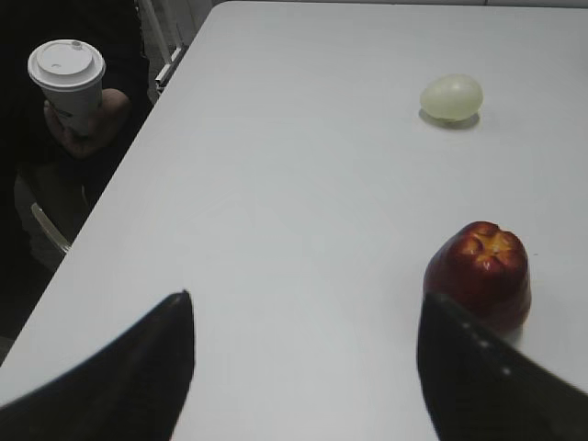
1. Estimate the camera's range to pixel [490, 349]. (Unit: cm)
It's about 9.0 centimeters away.
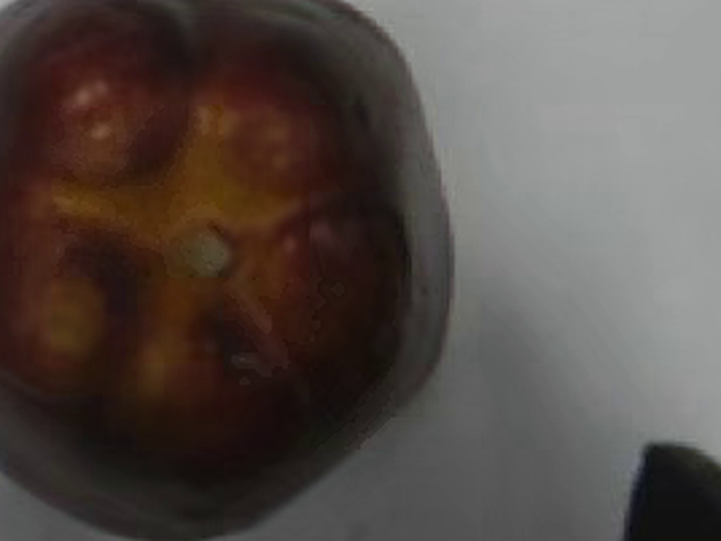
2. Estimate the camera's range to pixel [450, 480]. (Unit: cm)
It's about 19.0 centimeters away.
